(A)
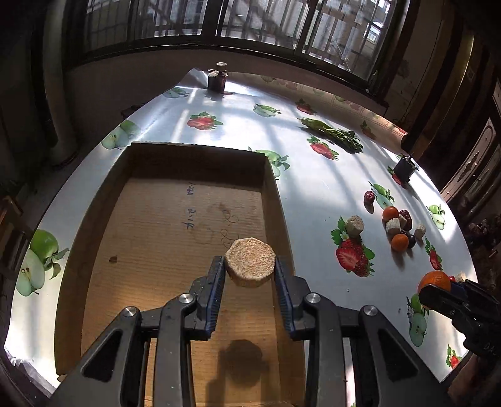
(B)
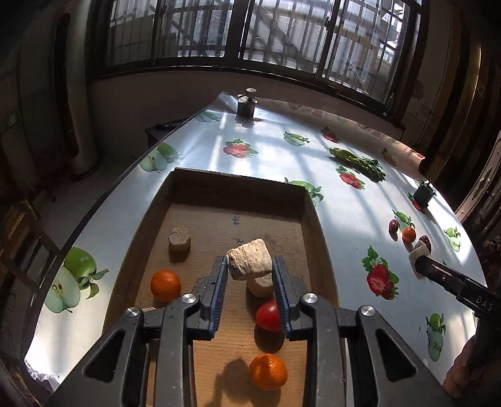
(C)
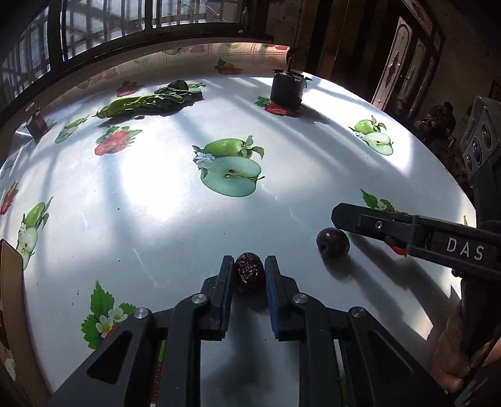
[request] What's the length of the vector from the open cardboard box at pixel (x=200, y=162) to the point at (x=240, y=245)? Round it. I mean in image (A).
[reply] 17 centimeters
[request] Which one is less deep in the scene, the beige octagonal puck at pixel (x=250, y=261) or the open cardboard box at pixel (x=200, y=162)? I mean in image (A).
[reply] the beige octagonal puck
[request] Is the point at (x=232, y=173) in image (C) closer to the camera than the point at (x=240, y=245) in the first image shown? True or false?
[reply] false
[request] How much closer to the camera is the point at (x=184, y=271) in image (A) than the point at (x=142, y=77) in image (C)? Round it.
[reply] 17 centimeters
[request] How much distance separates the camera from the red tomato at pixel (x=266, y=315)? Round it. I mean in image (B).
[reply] 15 centimeters
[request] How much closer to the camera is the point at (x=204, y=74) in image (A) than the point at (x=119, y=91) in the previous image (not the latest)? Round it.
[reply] 54 centimeters
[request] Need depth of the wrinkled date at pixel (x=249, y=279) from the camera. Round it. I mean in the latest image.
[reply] 11 centimeters
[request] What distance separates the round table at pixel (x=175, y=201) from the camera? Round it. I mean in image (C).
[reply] 15 centimeters
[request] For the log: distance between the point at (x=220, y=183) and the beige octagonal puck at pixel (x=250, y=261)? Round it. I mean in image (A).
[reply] 16 centimeters
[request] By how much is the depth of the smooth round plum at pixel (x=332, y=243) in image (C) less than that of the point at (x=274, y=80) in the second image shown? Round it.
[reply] 87 centimeters
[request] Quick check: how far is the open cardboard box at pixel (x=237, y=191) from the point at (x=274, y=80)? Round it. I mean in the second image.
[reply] 108 centimeters
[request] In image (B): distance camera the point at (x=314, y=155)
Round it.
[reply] 45 centimeters
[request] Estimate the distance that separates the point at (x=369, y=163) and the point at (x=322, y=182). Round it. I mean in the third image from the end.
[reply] 22 centimeters
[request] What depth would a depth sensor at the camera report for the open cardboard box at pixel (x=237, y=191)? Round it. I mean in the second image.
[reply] 28 centimeters
